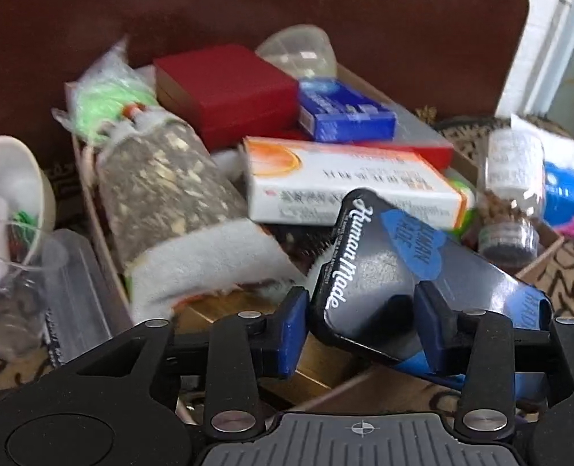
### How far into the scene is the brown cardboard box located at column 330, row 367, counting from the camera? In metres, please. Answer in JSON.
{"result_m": 0.181}

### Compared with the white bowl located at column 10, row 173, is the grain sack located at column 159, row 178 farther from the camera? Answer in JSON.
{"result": false}

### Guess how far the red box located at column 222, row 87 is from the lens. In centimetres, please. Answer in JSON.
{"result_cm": 24.5}

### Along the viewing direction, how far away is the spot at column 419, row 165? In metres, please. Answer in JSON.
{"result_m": 0.238}

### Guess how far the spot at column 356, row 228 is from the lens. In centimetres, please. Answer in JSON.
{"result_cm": 17.1}

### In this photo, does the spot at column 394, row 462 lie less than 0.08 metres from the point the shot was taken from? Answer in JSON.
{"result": true}

